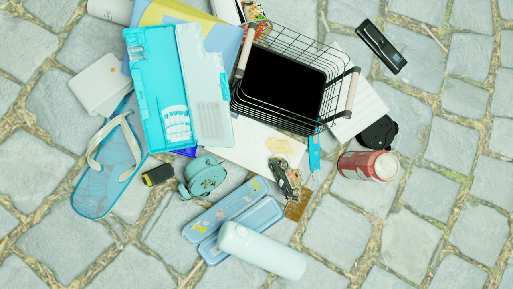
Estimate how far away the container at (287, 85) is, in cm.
74.8
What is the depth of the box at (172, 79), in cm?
66.4
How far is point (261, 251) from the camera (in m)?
0.752
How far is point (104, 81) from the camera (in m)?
0.731
